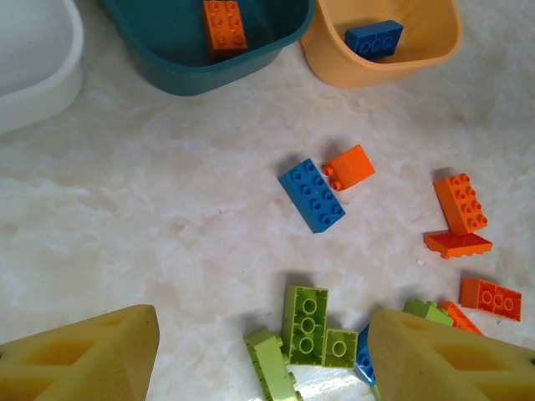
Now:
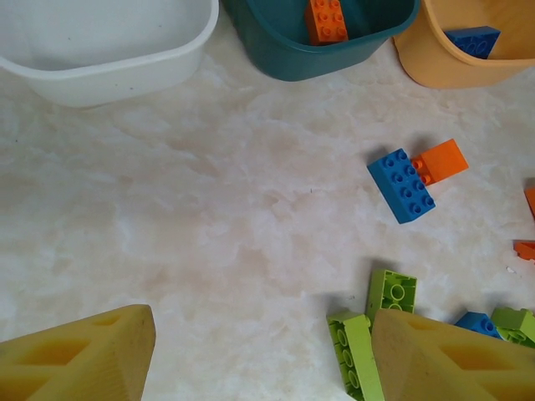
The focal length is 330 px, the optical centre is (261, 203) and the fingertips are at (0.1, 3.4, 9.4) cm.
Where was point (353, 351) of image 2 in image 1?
[264, 371]
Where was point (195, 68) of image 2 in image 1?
[76, 92]
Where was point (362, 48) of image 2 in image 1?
[256, 61]
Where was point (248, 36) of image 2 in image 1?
[133, 51]
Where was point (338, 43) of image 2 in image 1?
[226, 61]
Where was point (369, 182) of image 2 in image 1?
[281, 194]
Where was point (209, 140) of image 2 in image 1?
[102, 171]
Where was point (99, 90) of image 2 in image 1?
out of view
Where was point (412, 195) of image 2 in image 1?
[321, 206]
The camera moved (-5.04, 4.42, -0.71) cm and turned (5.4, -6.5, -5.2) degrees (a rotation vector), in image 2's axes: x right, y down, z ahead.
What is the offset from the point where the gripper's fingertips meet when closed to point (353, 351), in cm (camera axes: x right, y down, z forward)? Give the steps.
Same point in image 1: (264, 371)
Lens distortion: small
Without the rotation = (264, 371) rotated by (-5.4, 6.5, 5.2) degrees = (285, 415)
Shift in x = 285 − 353 = -68 px
Pixels from centre = 285 − 261 = 24 px
Depth = (focal length × move right − pixels from centre × move ahead) ÷ shift = (330 × (-5.04) − 24 × (-0.71)) ÷ (-68) = (-1663.2 − (-17.04)) ÷ (-68) = -1646.16 ÷ (-68) = 24.2 cm
Right of the camera = (x − centre x) × depth ÷ focal length = (353 − 261) × 24.2 ÷ 330 = 6.7 cm
Down from the camera = (y − centre y) × depth ÷ focal length = (351 − 203) × 24.2 ÷ 330 = 10.9 cm
Offset = (right, down, depth) − fingertips = (6.7, 10.9, 24.2) − (0.1, 3.4, 9.4) = (6.6, 7.5, 14.8) cm
Would closing now pinch that exact spot? no
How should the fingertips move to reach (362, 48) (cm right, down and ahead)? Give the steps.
Same point in image 1: (256, 61)
Lens distortion: small
Without the rotation = (256, 61) rotated by (-5.4, 6.5, 5.2) degrees = (304, 97)
Shift in x = 304 − 362 = -58 px
Pixels from centre = 304 − 261 = 43 px
Depth = (focal length × move right − pixels from centre × move ahead) ÷ shift = (330 × (-5.04) − 43 × (-0.71)) ÷ (-58) = (-1663.2 − (-30.53)) ÷ (-58) = -1632.67 ÷ (-58) = 28.1 cm
Right of the camera = (x − centre x) × depth ÷ focal length = (362 − 261) × 28.1 ÷ 330 = 8.6 cm
Down from the camera = (y − centre y) × depth ÷ focal length = (48 − 203) × 28.1 ÷ 330 = -13.2 cm
Offset = (right, down, depth) − fingertips = (8.6, -13.2, 28.1) − (0.1, 3.4, 9.4) = (8.5, -16.6, 18.7) cm
Would closing now pinch that exact spot? no
